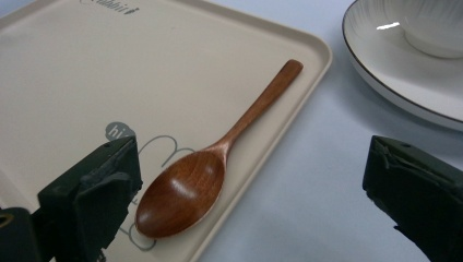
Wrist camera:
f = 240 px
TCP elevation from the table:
0.064 m.
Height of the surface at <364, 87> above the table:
0.000 m.
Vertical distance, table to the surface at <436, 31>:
0.042 m.
